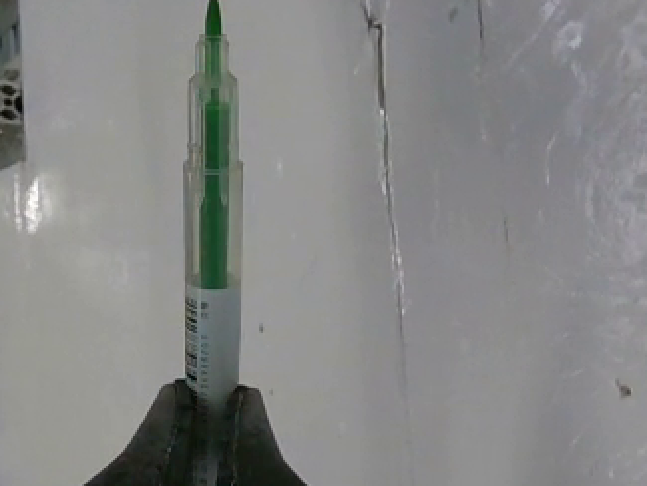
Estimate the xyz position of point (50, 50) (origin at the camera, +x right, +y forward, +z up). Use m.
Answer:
(-0.212, 0.600, 0.149)

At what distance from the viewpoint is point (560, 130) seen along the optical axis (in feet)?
1.037

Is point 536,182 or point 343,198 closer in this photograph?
point 536,182

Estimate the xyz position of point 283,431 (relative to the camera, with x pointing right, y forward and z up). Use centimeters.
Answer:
(-2.2, 41.6, -10.2)

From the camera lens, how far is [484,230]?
13.27 inches

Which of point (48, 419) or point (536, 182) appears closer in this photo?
point (536, 182)

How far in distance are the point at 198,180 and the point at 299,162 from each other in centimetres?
29.2

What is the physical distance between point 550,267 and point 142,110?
305 mm

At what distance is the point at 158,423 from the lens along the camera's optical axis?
0.114m

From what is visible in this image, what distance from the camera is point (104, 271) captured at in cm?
54.2

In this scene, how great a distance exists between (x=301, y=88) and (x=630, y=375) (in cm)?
21.8

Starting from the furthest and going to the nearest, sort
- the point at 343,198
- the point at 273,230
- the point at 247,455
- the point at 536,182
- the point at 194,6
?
the point at 194,6, the point at 273,230, the point at 343,198, the point at 536,182, the point at 247,455

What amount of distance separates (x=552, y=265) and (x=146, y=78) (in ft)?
1.012

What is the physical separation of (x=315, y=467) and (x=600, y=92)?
222mm

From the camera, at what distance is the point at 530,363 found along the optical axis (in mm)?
319

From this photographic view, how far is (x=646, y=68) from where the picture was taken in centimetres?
29.6

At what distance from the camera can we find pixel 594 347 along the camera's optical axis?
302 millimetres

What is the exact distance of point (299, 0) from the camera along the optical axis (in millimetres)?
422

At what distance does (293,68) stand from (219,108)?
1.013 feet

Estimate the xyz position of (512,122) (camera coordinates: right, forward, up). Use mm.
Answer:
(76, 331, 48)

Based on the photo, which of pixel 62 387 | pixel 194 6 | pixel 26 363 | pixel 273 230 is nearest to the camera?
pixel 273 230

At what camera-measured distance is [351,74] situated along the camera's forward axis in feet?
1.297

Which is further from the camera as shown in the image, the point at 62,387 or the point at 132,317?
the point at 62,387
